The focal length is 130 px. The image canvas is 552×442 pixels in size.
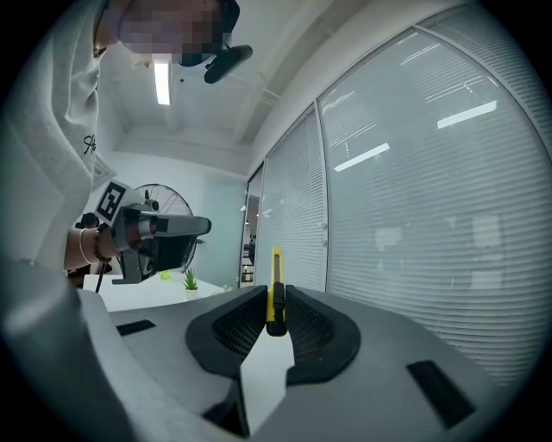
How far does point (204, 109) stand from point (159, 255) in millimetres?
3132

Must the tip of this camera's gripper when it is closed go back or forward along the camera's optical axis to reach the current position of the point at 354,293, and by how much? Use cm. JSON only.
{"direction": "forward", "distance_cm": 42.3}

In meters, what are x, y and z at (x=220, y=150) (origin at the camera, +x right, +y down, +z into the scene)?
(-1.268, -1.579, 2.553)

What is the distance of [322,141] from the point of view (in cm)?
86.0

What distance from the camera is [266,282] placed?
132.8 cm

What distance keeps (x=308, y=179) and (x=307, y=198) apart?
0.510ft

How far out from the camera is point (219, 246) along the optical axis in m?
2.229

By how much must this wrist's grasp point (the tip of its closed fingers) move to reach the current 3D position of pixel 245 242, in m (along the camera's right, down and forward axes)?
(-0.616, 0.347, 2.367)

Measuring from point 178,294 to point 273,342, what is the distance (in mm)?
452

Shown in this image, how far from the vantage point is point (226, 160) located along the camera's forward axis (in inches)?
101.73

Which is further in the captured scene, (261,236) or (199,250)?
(199,250)

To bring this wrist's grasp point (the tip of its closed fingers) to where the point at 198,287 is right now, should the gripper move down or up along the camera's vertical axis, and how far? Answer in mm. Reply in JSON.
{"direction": "down", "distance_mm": 291}

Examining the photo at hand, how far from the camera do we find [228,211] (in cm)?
241.2

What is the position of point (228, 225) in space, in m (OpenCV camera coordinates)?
(-0.918, 0.078, 2.381)

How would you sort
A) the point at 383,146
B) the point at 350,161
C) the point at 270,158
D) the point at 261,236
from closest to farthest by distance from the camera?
the point at 383,146 < the point at 350,161 < the point at 261,236 < the point at 270,158

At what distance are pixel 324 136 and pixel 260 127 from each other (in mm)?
2372

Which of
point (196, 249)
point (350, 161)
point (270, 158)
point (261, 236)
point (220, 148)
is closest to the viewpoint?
point (350, 161)

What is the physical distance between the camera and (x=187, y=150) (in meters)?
2.175

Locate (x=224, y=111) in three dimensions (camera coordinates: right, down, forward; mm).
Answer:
(-1059, -2206, 2052)

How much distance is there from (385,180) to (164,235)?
0.737 meters

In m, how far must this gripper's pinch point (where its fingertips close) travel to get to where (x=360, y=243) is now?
0.598

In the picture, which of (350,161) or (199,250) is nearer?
(350,161)

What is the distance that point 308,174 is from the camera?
0.976 metres

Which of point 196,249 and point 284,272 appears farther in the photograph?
point 196,249

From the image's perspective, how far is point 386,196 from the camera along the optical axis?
0.459 meters

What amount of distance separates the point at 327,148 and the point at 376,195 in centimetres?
51.6

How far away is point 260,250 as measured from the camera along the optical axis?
1565 mm
